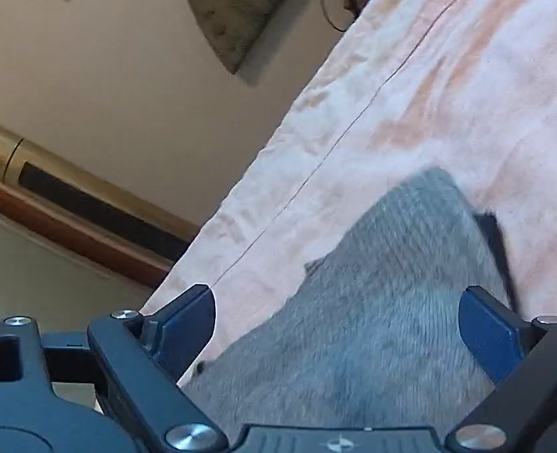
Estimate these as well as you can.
<question>What is the depth value of the spot at pixel 548,343? Tell me briefly.</question>
<answer>Estimated at 8.0 centimeters.</answer>
<question>Check which of the spot at pixel 52,142 and the spot at pixel 57,409 is farther from the camera. Tell me briefly.</question>
<answer>I think the spot at pixel 52,142.</answer>
<question>What is the distance between the camera and the spot at pixel 141,359? Tell me briefly.</question>
<answer>It's roughly 8.2 centimeters from the lens.</answer>
<question>Length of the straight line joining the spot at pixel 391,101 and the spot at pixel 7,172? Tell me briefly.</question>
<answer>Close to 112.8 centimeters.</answer>
<question>depth from camera for the spot at pixel 7,172
Tell me briefly.</question>
<answer>Approximately 110.8 centimeters.</answer>
<question>Any idea how far the spot at pixel 381,15 is from the spot at pixel 57,409? Tell me briefly.</question>
<answer>Straight line: 36.9 centimeters.</answer>
